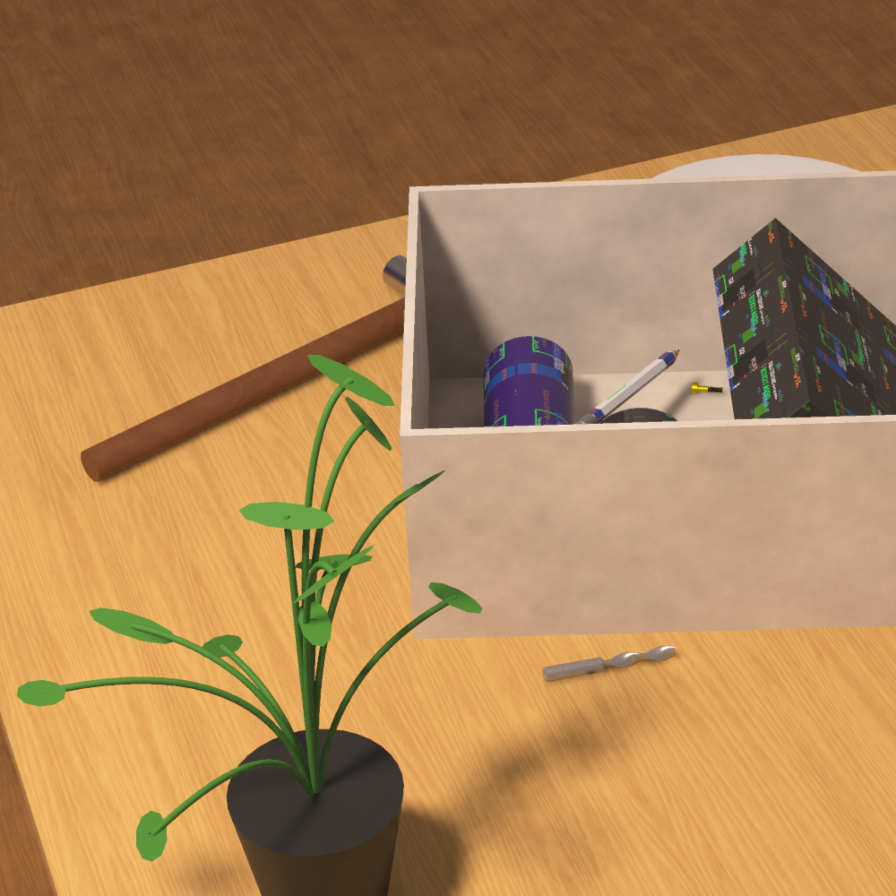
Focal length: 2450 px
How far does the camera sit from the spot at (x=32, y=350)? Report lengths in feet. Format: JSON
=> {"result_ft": 6.3}
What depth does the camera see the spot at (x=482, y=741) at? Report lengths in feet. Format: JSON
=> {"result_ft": 5.1}
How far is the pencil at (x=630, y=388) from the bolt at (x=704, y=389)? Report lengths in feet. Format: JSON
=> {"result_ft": 0.3}
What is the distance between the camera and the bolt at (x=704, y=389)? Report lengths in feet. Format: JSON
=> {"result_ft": 6.0}
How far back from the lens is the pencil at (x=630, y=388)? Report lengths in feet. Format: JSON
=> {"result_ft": 5.7}
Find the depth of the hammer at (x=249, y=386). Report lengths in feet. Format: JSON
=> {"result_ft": 6.0}
